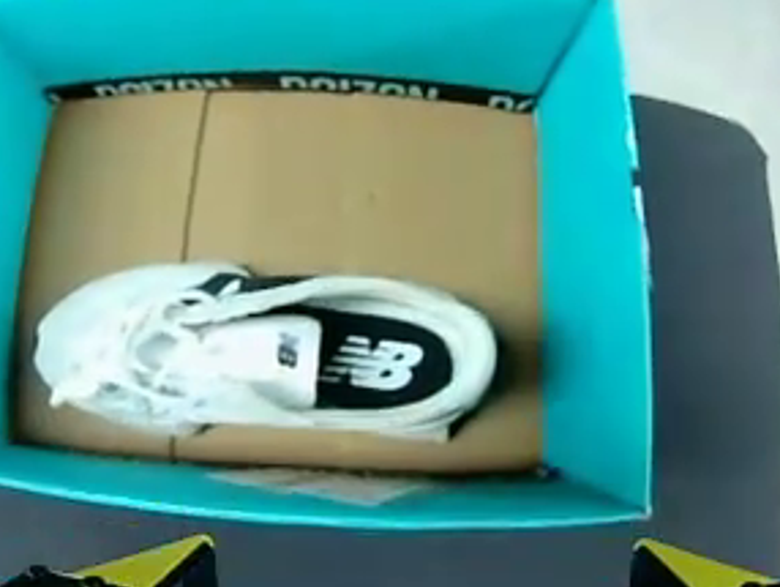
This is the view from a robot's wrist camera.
> If this photo were flipped upside down, would the teal shoebox at <492, 36> appear above the sneaker at <170, 350>?
No
> To close the gap between the sneaker at <170, 350> and the teal shoebox at <492, 36> by moving only the sneaker at <170, 350>, which way should the arm slide it in the image, left or right?
Right
> If the teal shoebox at <492, 36> were nudged slightly rightward in the image, would it get farther sideways from the sneaker at <170, 350>?
Yes
> If the items were numbered upward starting from the bottom of the picture, which of the black insole at <377, 359> or the teal shoebox at <492, 36> gets the smaller number?
The black insole
